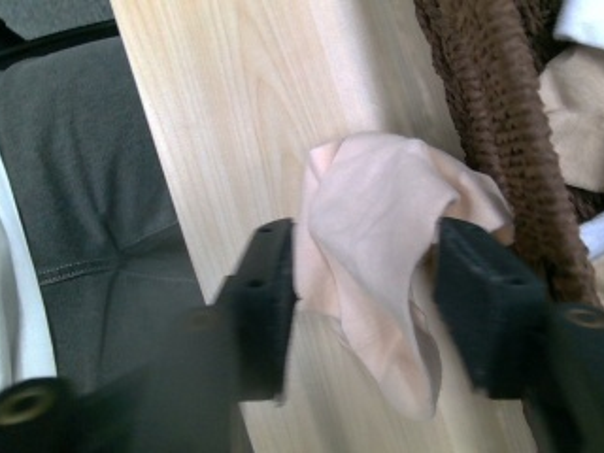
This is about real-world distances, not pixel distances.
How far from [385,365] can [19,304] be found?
0.293 m

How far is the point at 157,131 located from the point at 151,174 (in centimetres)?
11.6

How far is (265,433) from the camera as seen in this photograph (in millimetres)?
235

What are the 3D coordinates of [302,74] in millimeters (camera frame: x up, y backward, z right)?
(82, -221, 1)

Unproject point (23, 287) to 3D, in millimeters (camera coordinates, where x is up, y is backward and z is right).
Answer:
(-47, -329, -214)

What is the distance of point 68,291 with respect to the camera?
0.340 m

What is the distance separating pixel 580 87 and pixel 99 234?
1.153ft

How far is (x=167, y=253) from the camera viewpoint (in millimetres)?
393

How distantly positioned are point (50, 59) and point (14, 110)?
55 millimetres

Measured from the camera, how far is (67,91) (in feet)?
1.084

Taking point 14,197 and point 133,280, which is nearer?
point 14,197

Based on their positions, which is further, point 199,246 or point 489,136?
point 199,246

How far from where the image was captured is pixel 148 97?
239 millimetres

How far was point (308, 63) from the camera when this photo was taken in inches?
8.67

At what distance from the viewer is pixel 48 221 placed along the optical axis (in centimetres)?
33.3

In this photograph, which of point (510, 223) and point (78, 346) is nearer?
point (510, 223)

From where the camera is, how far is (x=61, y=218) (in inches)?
13.21

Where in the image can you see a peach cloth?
(374, 227)
